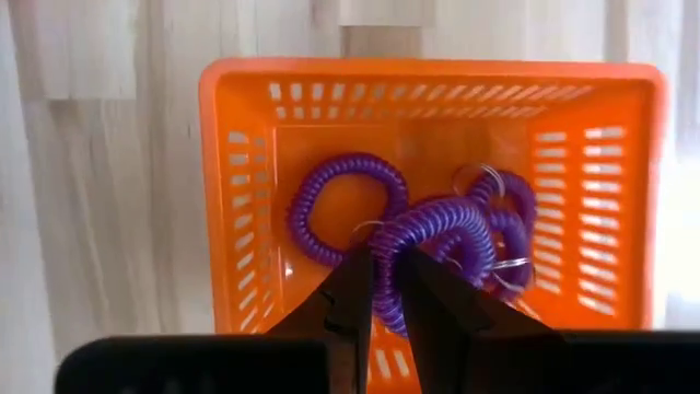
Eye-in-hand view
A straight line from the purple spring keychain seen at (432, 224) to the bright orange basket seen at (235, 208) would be 6 cm long.
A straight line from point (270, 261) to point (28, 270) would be 10 cm long.
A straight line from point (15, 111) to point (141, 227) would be 7 cm long.
